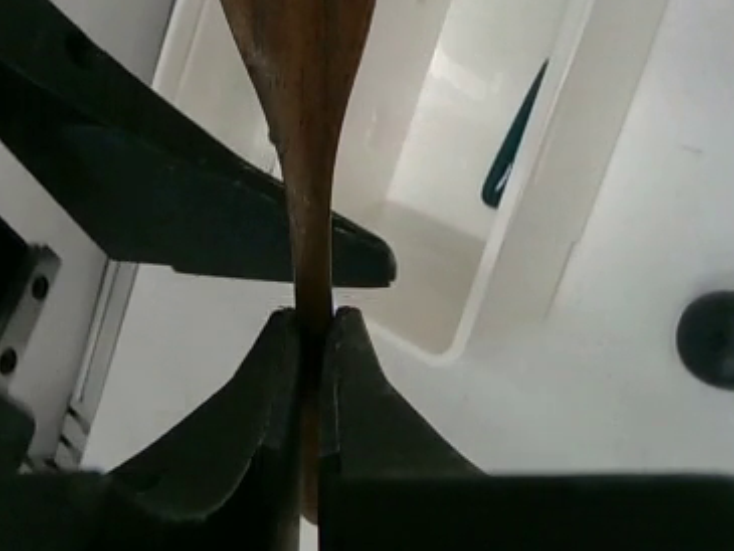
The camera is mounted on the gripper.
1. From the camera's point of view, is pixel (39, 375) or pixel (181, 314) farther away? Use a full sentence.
Looking at pixel (181, 314) and pixel (39, 375), the one further back is pixel (39, 375).
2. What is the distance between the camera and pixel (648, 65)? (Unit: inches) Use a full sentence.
In this image, the depth of pixel (648, 65) is roughly 15.5 inches.
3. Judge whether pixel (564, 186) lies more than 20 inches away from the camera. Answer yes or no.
No.
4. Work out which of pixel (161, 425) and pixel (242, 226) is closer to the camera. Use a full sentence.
Between pixel (161, 425) and pixel (242, 226), the lens is nearest to pixel (242, 226).
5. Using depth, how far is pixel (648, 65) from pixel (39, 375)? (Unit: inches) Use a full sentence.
Going straight from pixel (648, 65) to pixel (39, 375) covers 24.8 inches.
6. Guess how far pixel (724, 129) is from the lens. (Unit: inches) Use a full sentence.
The z-distance from the camera to pixel (724, 129) is 14.5 inches.
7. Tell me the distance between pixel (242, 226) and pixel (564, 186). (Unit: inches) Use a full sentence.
Pixel (564, 186) lies at a distance from pixel (242, 226) of about 9.2 inches.
